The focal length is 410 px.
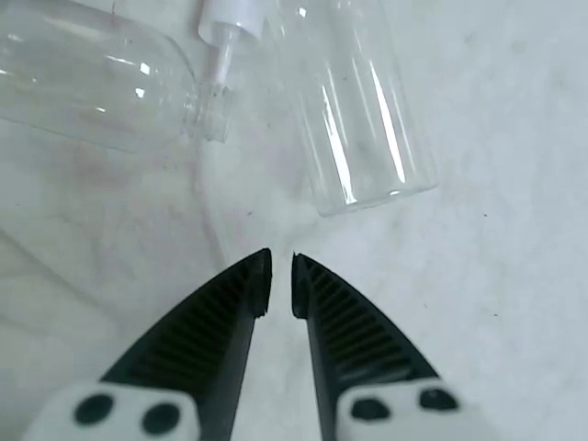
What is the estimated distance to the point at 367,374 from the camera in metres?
0.086

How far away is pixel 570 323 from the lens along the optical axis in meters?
0.183

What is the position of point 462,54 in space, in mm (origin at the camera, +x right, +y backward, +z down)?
(71, -187, -75)

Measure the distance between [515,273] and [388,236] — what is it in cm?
5.9

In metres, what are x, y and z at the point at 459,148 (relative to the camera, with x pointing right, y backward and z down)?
(0.069, -0.184, -0.032)

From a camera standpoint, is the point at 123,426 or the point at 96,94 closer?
the point at 123,426

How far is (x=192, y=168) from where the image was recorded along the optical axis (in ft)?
0.569

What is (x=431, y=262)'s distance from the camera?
18.0 centimetres

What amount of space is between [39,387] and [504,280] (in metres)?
0.197

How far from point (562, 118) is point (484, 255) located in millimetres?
73

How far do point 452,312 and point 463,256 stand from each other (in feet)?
0.081

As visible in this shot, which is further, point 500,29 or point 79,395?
point 500,29

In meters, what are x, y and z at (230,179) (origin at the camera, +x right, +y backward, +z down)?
(-0.031, -0.175, -0.017)

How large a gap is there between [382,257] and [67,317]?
0.429 ft

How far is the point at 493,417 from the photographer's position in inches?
7.02

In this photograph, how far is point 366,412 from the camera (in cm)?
7.4

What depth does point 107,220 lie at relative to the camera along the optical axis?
0.169 meters

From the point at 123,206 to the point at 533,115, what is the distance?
0.183 metres

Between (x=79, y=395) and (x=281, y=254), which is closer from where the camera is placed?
(x=79, y=395)

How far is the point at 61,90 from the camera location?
0.170 meters

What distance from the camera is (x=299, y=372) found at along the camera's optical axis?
0.570ft
